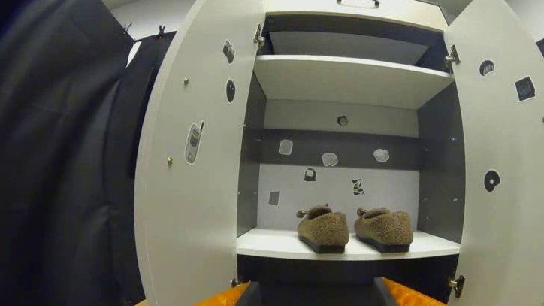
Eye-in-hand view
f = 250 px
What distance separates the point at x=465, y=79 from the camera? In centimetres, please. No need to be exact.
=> 42
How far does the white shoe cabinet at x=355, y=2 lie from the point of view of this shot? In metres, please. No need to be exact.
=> 0.56
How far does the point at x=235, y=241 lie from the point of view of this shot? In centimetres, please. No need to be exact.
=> 47
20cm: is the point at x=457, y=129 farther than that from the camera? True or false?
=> True
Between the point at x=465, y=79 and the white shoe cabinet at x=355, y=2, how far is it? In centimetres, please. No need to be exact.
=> 41
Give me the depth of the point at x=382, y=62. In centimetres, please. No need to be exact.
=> 51
